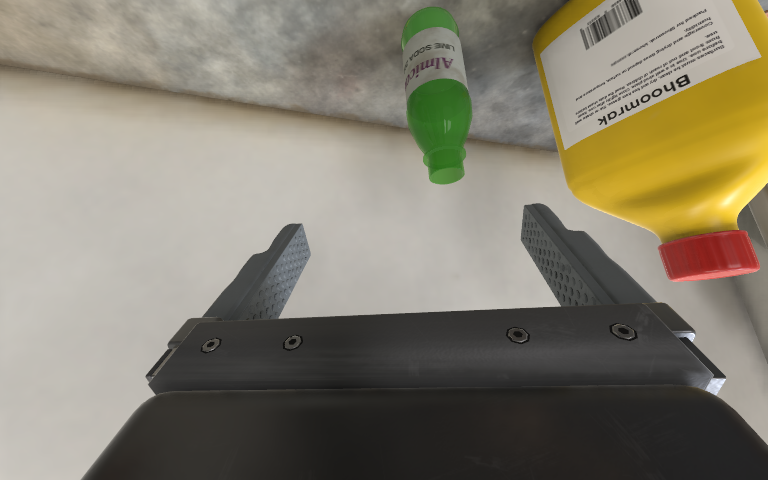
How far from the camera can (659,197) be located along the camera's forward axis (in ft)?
0.63

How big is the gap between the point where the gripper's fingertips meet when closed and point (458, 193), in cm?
24.8

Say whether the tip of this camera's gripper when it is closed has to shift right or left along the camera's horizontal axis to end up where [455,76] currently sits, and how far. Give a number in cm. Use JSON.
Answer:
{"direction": "right", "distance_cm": 3.8}

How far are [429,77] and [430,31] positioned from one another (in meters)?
0.04

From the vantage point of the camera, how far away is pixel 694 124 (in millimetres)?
178

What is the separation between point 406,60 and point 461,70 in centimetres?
4.5

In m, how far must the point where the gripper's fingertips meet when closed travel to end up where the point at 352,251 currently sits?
0.17

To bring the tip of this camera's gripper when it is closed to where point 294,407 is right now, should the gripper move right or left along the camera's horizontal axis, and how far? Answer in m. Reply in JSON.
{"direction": "left", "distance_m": 0.030}

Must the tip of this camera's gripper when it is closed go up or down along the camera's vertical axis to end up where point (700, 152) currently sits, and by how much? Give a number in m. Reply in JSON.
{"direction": "up", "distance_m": 0.045}

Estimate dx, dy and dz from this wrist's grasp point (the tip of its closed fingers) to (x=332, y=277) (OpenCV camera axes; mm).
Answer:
(-65, 42, 150)

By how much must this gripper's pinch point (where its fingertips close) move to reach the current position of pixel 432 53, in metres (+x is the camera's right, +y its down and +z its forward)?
(0.022, -0.133, 0.069)

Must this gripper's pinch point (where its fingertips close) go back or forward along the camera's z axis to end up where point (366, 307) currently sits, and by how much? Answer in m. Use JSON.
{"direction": "forward", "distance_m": 0.151}

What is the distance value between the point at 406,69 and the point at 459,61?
4.1 cm

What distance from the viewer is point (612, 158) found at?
20.9 centimetres

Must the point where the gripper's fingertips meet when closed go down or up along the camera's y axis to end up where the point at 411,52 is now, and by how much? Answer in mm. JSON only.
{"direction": "up", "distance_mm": 141}

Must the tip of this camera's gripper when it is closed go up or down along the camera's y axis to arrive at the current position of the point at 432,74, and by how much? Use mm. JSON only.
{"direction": "up", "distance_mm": 115}

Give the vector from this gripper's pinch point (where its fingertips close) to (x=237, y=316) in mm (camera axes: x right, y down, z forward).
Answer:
(-62, 30, -58)

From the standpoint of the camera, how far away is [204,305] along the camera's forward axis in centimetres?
27.3

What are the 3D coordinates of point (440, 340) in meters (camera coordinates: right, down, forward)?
(0.012, 0.022, 0.069)

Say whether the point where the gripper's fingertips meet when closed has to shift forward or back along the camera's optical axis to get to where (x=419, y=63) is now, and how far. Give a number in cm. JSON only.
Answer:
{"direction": "forward", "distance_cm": 7.2}
